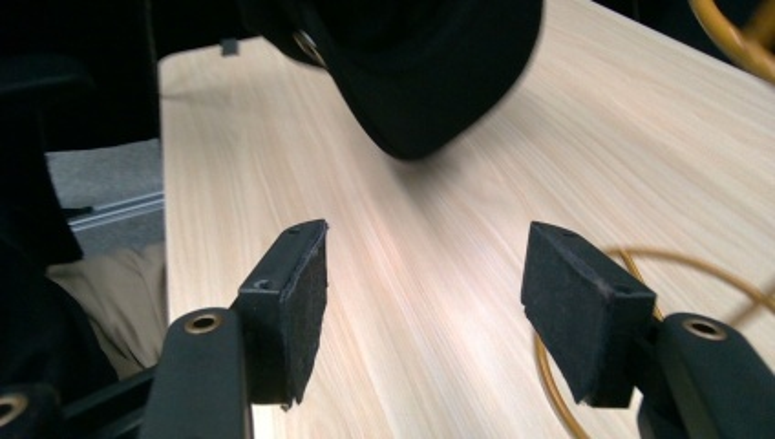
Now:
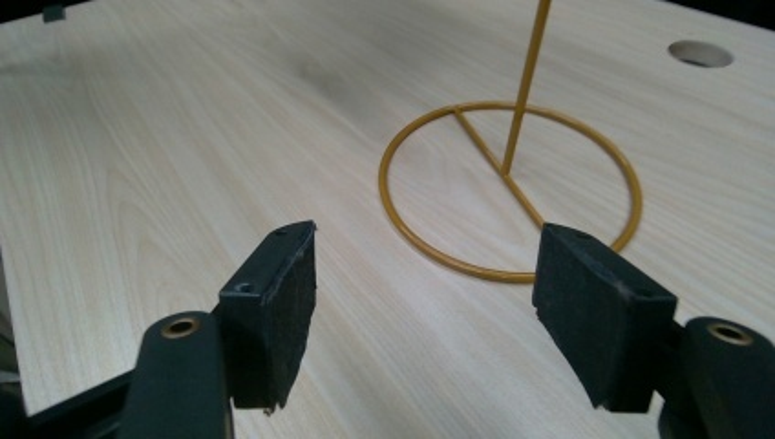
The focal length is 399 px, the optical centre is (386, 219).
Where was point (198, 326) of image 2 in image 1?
on the gripper
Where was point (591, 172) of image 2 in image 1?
out of view
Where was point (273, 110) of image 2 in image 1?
[422, 203]
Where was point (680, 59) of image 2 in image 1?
out of view
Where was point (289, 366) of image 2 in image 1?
on the gripper
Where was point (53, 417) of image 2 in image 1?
on the gripper
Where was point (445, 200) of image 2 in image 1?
hidden
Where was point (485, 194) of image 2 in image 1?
hidden
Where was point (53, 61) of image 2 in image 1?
[223, 97]
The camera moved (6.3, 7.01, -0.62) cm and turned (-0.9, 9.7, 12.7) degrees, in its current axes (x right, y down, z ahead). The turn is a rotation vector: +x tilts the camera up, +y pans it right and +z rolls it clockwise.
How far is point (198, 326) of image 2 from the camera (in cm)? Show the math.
Same point in image 1: it moves with the camera, so can't triangulate
Depth by eye ≈ 6.5 cm
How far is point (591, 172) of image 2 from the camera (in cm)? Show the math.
Same point in image 1: out of view, so can't triangulate
Depth by eye ≈ 25.6 cm
